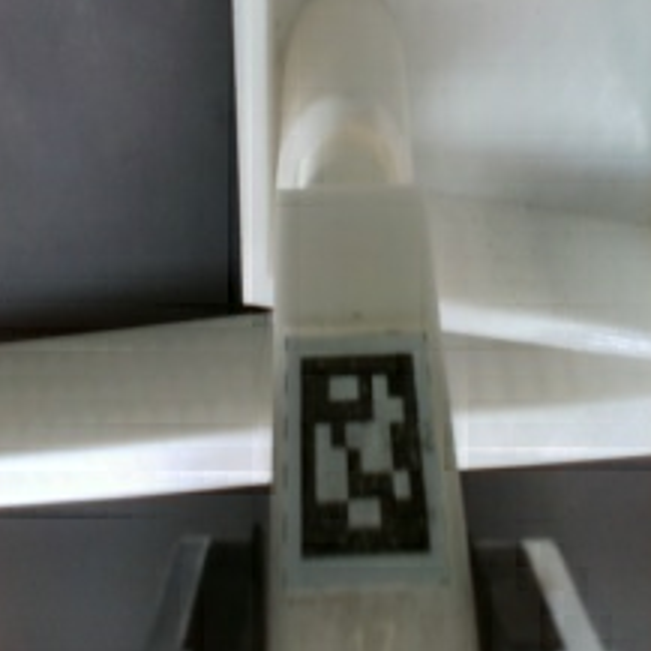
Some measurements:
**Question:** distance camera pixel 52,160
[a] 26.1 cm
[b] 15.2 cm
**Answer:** [b]

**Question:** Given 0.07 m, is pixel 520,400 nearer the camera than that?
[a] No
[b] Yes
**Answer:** [a]

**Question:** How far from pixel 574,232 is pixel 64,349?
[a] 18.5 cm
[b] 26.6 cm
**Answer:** [a]

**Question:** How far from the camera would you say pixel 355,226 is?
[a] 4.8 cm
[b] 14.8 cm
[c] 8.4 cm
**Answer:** [c]

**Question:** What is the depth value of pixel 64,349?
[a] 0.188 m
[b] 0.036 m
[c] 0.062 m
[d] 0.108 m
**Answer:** [a]

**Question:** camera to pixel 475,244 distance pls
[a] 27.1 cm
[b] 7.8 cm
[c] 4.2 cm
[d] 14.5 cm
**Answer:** [d]

